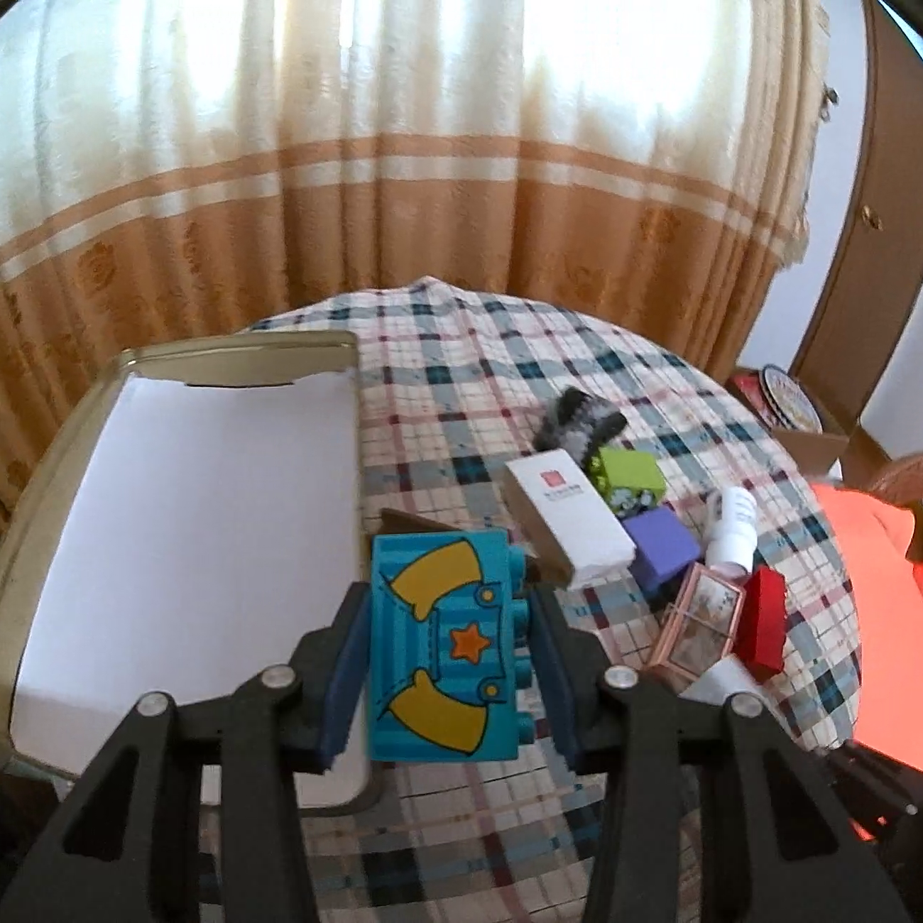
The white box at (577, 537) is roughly 4.6 centimeters across.
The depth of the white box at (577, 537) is 21.0 centimeters.
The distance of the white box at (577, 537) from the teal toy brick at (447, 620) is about 12.2 centimeters.
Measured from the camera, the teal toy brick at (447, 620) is 10.7 centimeters away.
